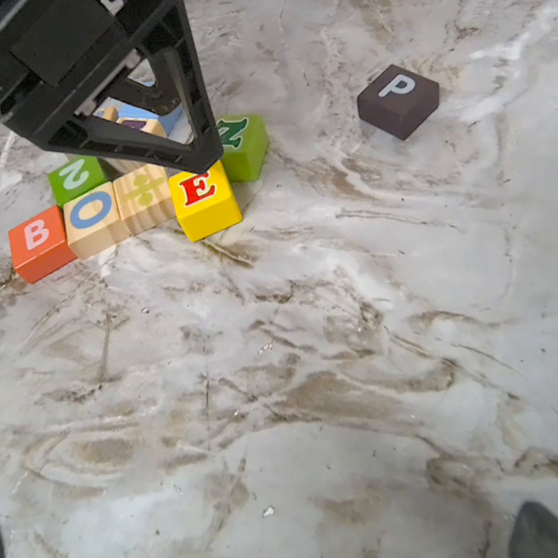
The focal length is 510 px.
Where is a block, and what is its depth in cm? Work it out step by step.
Pixel: (398, 100)
Opposite edges: (368, 86), (429, 116)
Size in the image = √((429 - 368)² + (116 - 86)²) = 68 px
Actual size ≈ 3.4 cm
Distance from the camera = focal length · actual size / size in the image = 510 · 3.4 / 68 = 25.5 cm
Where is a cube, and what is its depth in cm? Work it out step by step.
Pixel: (204, 202)
Opposite edges: (175, 212), (231, 190)
Size in the image = √((231 - 175)² + (212 - 190)²) = 60 px
Actual size ≈ 2.9 cm
Distance from the camera = focal length · actual size / size in the image = 510 · 2.9 / 60 = 24.6 cm
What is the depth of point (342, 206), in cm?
24.7
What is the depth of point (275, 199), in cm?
26.2
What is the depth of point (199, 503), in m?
0.188
